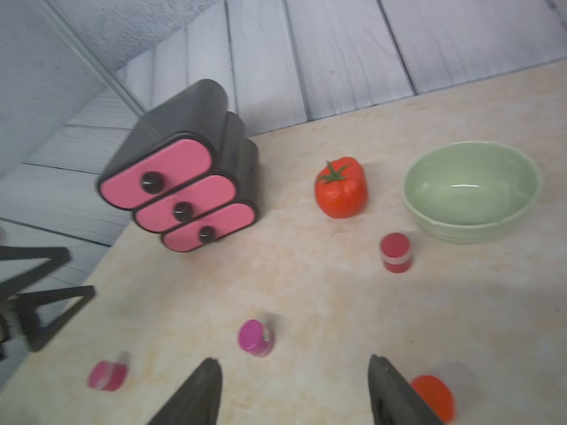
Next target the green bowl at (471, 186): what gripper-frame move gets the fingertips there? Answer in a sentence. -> Head 200 millimeters to the right, 3 millimeters up and 203 millimeters forward.
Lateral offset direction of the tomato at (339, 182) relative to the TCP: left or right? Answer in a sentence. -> That's right.
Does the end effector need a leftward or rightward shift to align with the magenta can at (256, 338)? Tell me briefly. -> Left, that's it.
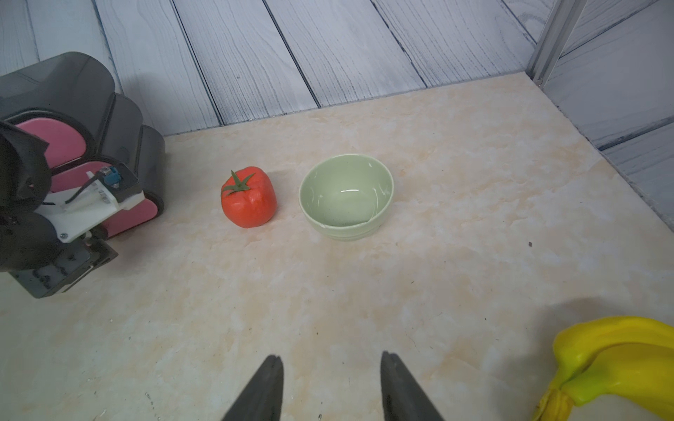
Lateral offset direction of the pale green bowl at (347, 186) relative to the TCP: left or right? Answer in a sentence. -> That's right.
